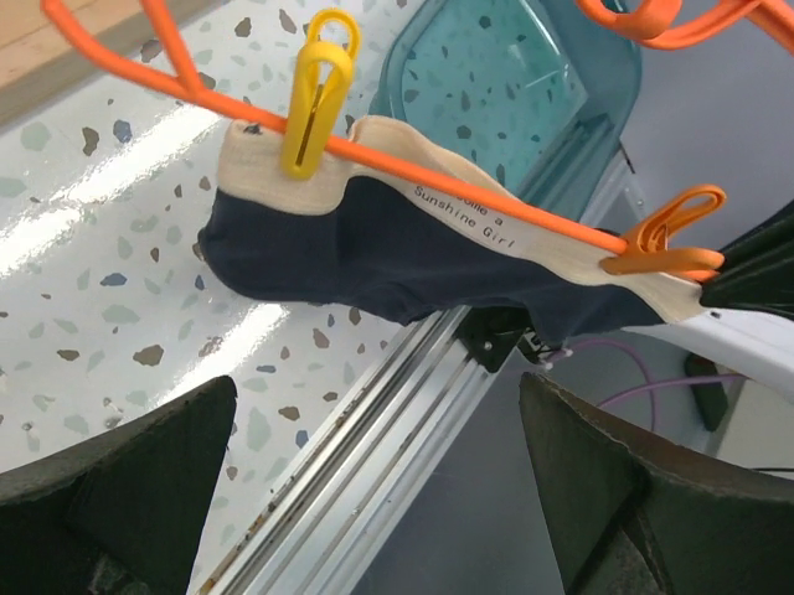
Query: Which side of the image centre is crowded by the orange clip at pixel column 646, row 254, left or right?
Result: right
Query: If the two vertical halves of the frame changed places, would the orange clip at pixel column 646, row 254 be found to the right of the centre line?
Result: no
